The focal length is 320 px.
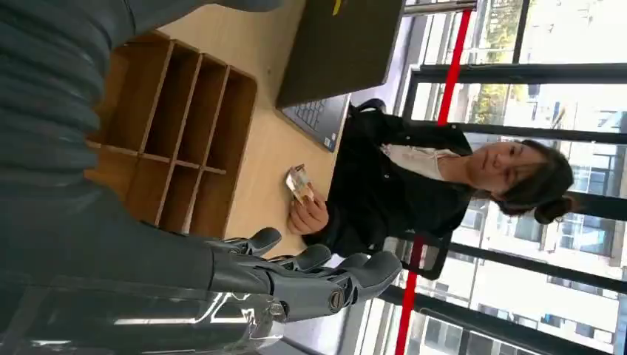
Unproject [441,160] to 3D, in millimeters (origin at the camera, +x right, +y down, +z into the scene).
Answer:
(357, -56, 893)

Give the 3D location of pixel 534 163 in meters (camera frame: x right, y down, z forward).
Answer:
(0.543, -0.040, 0.779)

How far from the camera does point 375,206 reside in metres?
0.89

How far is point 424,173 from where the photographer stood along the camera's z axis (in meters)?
0.90

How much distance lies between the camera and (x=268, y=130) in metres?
0.57

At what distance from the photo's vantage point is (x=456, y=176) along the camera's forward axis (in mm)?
873

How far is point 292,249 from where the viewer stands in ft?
2.27

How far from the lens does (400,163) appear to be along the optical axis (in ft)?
3.01

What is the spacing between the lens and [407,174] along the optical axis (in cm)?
90.7

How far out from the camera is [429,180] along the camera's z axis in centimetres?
90.1

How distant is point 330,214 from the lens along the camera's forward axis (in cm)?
74.0

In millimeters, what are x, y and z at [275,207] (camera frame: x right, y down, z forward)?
(-74, 53, 616)
